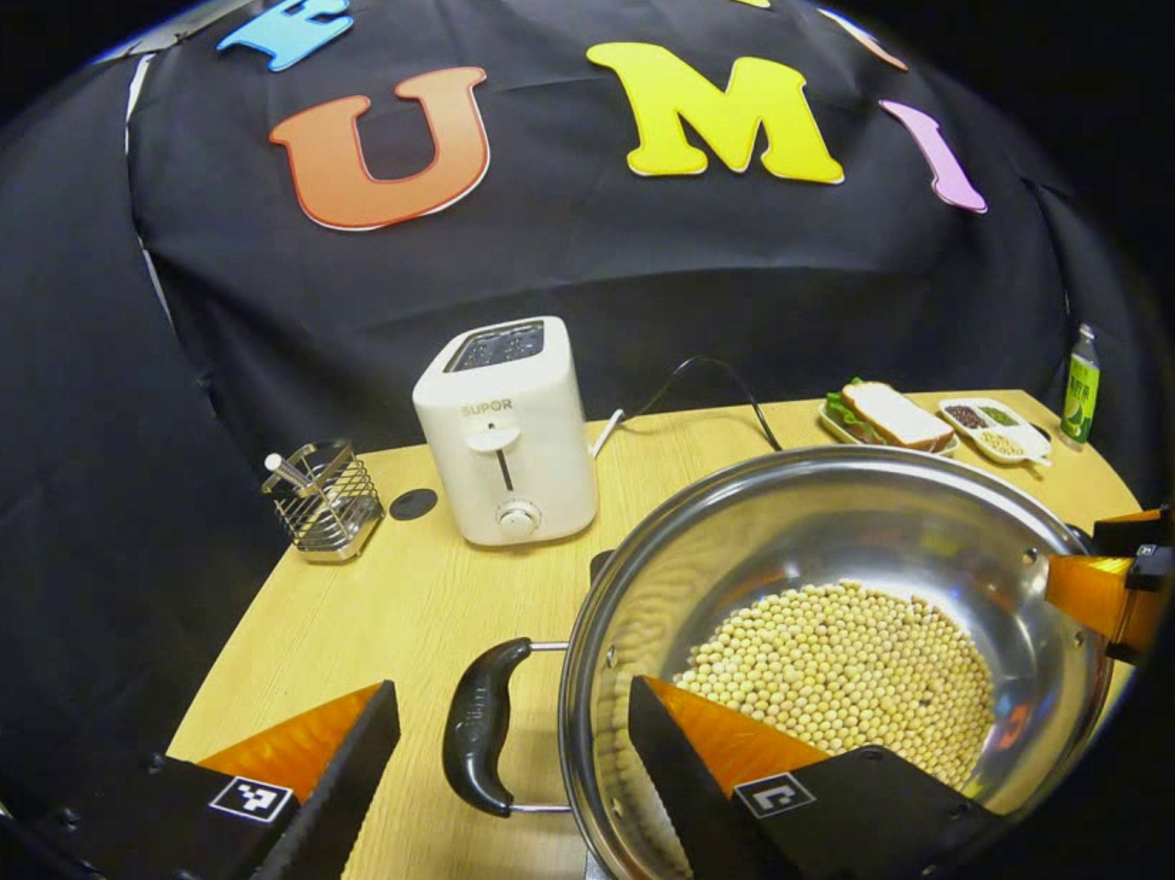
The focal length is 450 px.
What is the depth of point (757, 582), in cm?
22.3
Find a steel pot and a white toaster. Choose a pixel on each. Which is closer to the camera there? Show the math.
Steel pot: pixel (888, 516), depth ≈ 19.7 cm
White toaster: pixel (497, 395), depth ≈ 29.0 cm
Comparison: 19.7 < 29.0
Closer to the camera: steel pot
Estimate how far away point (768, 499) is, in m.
0.206
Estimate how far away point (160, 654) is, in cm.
47.8
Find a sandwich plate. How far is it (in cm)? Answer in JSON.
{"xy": [825, 414], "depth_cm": 43.9}
